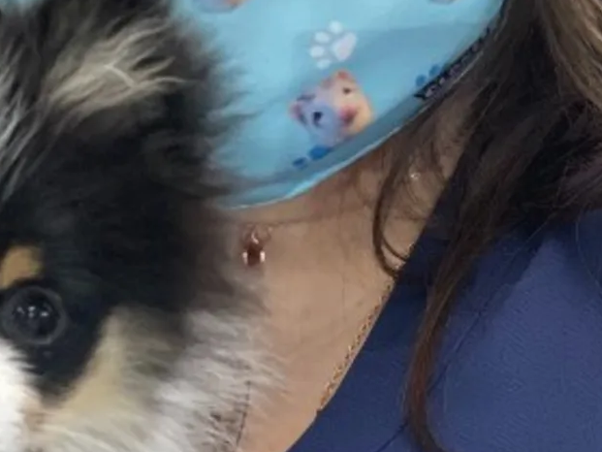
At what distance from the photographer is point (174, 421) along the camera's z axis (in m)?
1.37

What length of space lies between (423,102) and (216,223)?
27 centimetres

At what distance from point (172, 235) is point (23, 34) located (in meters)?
0.17

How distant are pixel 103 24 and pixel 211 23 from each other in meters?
0.19

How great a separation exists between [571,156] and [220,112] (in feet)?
0.93

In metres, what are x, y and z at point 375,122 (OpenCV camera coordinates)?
(0.06, -0.08, 1.53)

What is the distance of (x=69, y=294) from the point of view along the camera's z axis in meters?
1.24

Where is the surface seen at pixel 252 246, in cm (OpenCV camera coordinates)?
(-4, 2, 155)

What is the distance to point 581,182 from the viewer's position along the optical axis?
1.44 m

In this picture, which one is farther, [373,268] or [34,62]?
[373,268]

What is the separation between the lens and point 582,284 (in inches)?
55.4

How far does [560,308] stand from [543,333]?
0.9 inches

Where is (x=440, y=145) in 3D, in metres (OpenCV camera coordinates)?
(0.11, -0.06, 1.56)

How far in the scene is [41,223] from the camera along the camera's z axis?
1221 mm

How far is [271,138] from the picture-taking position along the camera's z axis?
149 cm

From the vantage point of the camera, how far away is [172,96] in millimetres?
1297

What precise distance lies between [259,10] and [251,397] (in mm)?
292

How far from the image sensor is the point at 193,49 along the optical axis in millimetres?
1318

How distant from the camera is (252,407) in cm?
149
